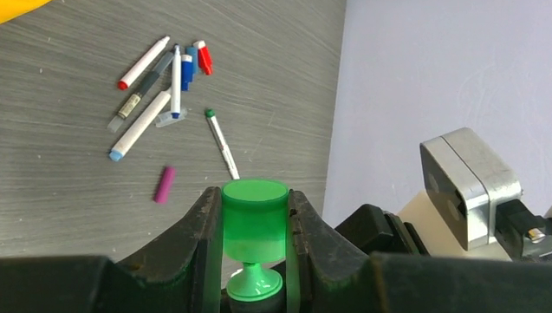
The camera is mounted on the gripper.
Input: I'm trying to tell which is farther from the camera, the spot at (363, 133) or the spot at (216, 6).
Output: the spot at (363, 133)
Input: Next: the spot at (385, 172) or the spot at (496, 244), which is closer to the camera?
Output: the spot at (496, 244)
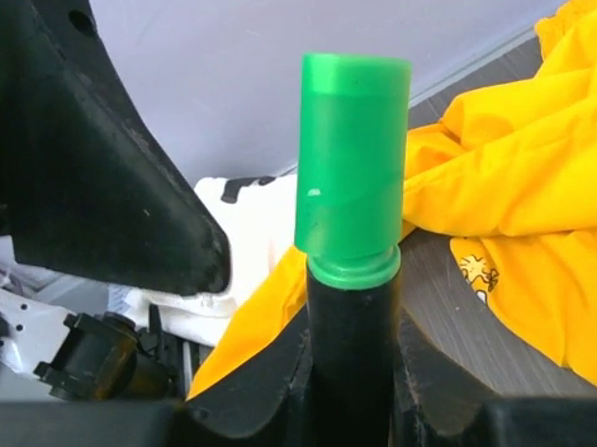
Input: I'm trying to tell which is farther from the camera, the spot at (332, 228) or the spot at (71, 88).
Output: the spot at (71, 88)
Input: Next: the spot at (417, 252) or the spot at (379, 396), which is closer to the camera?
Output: the spot at (379, 396)
